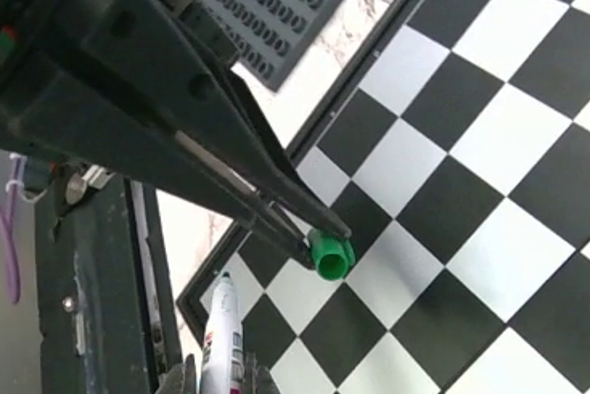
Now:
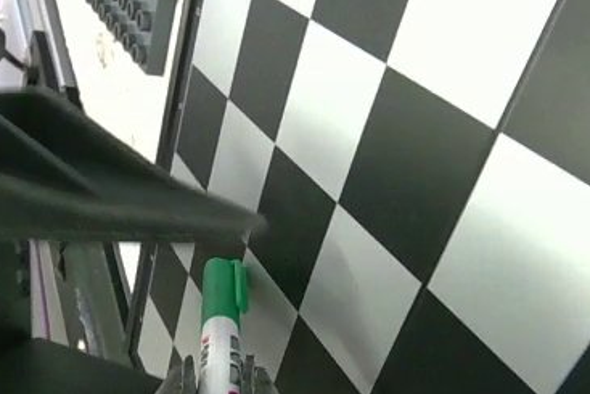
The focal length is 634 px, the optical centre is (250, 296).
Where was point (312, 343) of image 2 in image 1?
[456, 287]
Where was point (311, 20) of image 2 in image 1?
[507, 83]
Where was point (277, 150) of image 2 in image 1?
[449, 158]
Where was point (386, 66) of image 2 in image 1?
[572, 122]
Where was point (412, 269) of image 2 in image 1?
[570, 240]
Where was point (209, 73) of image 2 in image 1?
[379, 97]
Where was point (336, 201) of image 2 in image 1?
[505, 196]
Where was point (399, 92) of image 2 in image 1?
[581, 137]
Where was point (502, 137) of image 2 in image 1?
out of view
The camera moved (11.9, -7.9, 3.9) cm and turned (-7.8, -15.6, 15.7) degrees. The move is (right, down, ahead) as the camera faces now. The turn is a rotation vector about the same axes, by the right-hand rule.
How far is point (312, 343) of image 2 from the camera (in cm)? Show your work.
Same point in image 1: (456, 287)
Lens distortion: small
Corrected for the turn = (456, 287) rotated by (7.8, 15.6, -15.7) degrees = (650, 102)
Shift in x = 650 − 312 = 338 px
Pixels from centre = 650 − 250 = 400 px
Depth = (focal length × move right − pixels from centre × move ahead) ÷ shift = (634 × 11.9 − 400 × 3.9) ÷ 338 = (7544.6 − 1560) ÷ 338 = 5984.6 ÷ 338 = 17.7 cm
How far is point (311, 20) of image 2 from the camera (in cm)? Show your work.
Same point in image 1: (507, 83)
Lens distortion: small
Corrected for the turn = (507, 83) rotated by (7.8, 15.6, -15.7) degrees = (663, -167)
Shift in x = 663 − 311 = 352 px
Pixels from centre = 663 − 250 = 413 px
Depth = (focal length × move right − pixels from centre × move ahead) ÷ shift = (634 × 11.9 − 413 × 3.9) ÷ 352 = (7544.6 − 1610.7) ÷ 352 = 5933.9 ÷ 352 = 16.9 cm
